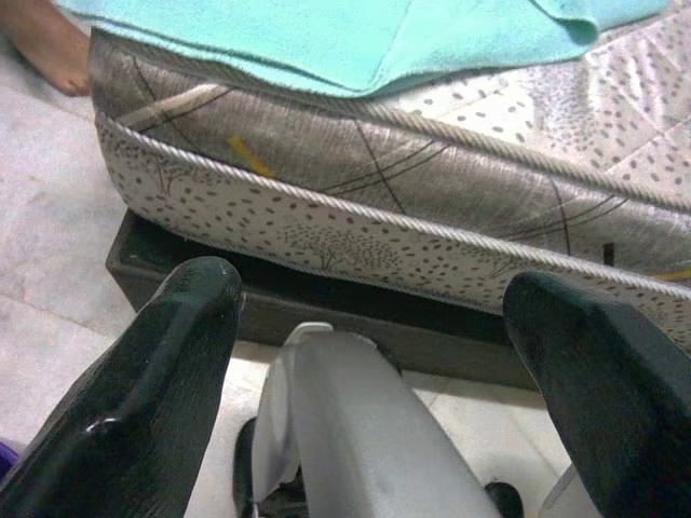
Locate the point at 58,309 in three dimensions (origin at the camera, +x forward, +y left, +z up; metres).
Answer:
(0.565, 0.384, -0.063)

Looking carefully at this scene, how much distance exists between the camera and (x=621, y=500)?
0.220ft

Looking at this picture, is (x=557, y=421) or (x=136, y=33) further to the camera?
(x=136, y=33)

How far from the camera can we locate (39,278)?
57.3cm

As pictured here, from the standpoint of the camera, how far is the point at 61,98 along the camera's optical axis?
69.4 centimetres

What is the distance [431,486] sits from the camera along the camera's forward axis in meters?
0.163

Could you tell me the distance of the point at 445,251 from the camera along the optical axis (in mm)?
364

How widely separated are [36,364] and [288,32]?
510 millimetres

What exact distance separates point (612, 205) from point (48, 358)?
0.632m

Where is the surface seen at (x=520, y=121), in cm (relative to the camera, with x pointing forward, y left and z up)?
(32.6, -12.4, 10.4)

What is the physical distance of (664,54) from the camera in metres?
0.425

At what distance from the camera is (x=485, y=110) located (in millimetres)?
320

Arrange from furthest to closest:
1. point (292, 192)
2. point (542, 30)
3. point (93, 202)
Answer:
point (93, 202) > point (542, 30) > point (292, 192)

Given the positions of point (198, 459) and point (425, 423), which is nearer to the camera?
point (198, 459)

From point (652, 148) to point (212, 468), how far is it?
0.580 metres

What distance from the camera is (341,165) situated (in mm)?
298

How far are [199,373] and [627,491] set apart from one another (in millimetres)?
69

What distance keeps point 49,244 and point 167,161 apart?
403 mm

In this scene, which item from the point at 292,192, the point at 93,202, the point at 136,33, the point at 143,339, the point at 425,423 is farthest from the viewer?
the point at 93,202

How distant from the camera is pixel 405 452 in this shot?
177 mm

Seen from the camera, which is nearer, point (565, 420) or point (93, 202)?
point (565, 420)

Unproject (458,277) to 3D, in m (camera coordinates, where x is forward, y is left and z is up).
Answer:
(0.401, -0.096, -0.016)

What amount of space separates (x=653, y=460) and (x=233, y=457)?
57.1 cm
